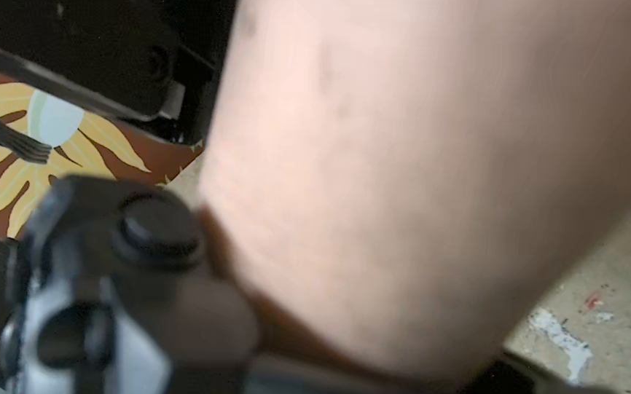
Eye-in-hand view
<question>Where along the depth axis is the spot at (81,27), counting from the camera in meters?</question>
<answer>0.091 m</answer>
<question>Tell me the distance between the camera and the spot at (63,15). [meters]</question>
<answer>0.087 m</answer>
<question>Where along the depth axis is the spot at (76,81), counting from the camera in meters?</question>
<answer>0.091 m</answer>
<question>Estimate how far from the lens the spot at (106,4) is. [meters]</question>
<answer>0.096 m</answer>
